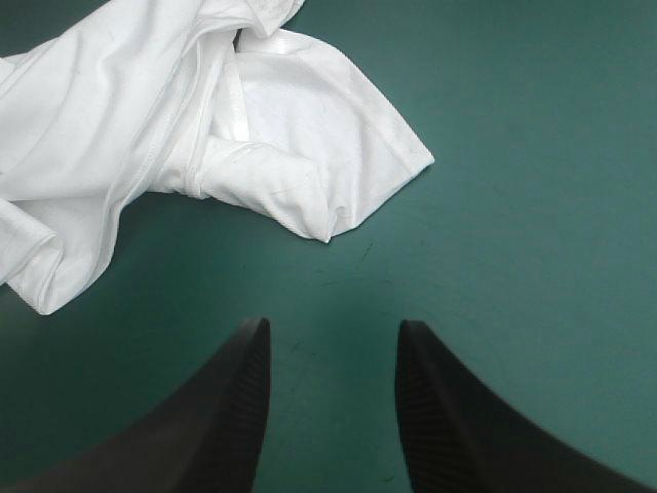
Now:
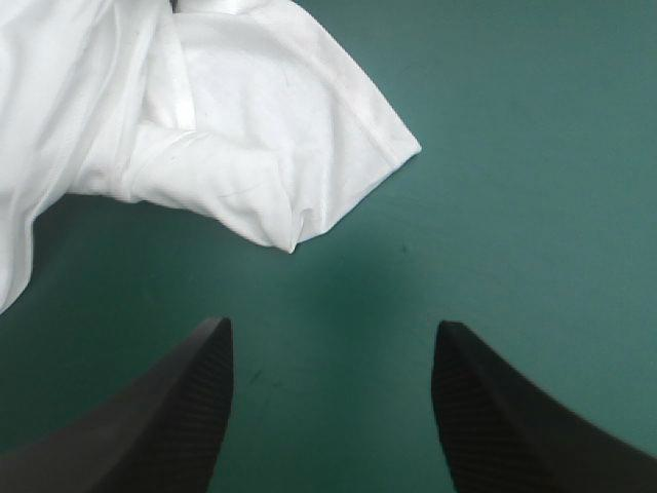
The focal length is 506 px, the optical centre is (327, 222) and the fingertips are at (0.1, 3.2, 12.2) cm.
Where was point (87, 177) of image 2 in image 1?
[166, 176]
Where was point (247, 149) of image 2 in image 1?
[294, 157]
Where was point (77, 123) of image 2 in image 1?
[162, 133]
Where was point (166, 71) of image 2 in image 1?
[228, 98]
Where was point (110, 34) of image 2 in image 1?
[191, 65]
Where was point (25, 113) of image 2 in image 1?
[121, 124]
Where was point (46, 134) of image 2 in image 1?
[139, 140]
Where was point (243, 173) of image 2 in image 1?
[290, 175]
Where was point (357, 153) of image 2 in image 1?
[382, 163]
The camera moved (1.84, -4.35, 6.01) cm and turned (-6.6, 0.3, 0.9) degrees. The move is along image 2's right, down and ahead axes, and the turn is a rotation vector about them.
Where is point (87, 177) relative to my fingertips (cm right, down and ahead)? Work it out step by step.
Same point in image 1: (166, 176)
Lens distortion: small
Without the rotation = (166, 176) rotated by (6.6, -0.3, -0.9) degrees = (159, 119)
Disparity in x = 159 − 87 = 72 px
Pixels from centre = 159 − 327 = -168 px
Depth = (focal length × move right − pixels from centre × move ahead) / disparity = (506 × 1.84 − (-168) × 6.01) / 72 = (931.04 − (-1009.68)) / 72 = 1940.72 / 72 = 27.0 cm
Right of the camera ≈ -12.6 cm
Down from the camera ≈ -2.4 cm
Offset = (right, down, depth) − fingertips = (-12.6, -2.4, 27.0) − (0.1, 3.2, 12.2) = (-12.7, -5.6, 14.8) cm
Is that point where the fingertips would close? no
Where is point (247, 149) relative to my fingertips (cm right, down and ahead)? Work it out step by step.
Same point in image 1: (294, 157)
Lens distortion: small
Without the rotation = (294, 157) rotated by (6.6, -0.3, -0.9) degrees = (289, 97)
Disparity in y = 97 − 149 = -52 px
Pixels from centre = 97 − 222 = -125 px
Depth = (focal length × move down − pixels from centre × move ahead) / disparity = (506 × (-4.35) − (-125) × 6.01) / (-52) = (-2201.1 − (-751.25)) / (-52) = -1449.85 / (-52) = 27.9 cm
Right of the camera = (x − centre x) × depth / focal length = (247 − 327) × 27.9 / 506 = -4.4 cm
Down from the camera = (y − centre y) × depth / focal length = (149 − 222) × 27.9 / 506 = -4.0 cm
Offset = (right, down, depth) − fingertips = (-4.4, -4.0, 27.9) − (0.1, 3.2, 12.2) = (-4.5, -7.2, 15.7) cm
Is that point where the fingertips would close? no
